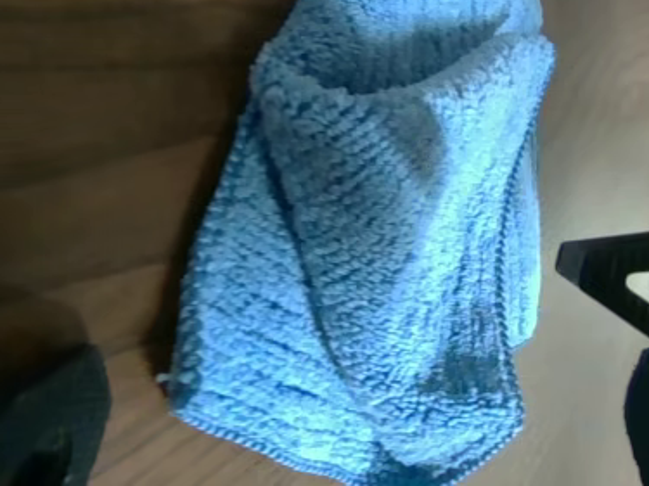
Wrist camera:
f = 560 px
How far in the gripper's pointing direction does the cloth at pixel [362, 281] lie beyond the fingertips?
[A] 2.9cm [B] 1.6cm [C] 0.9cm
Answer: [A]
